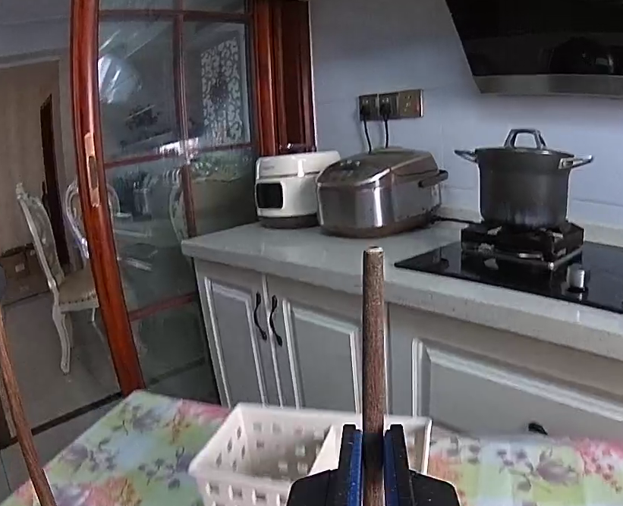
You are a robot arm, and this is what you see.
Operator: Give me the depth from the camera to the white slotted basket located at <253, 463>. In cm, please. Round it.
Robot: Approx. 34 cm
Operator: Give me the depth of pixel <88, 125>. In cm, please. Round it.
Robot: Approx. 127 cm
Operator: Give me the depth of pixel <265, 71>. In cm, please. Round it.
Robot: Approx. 168 cm
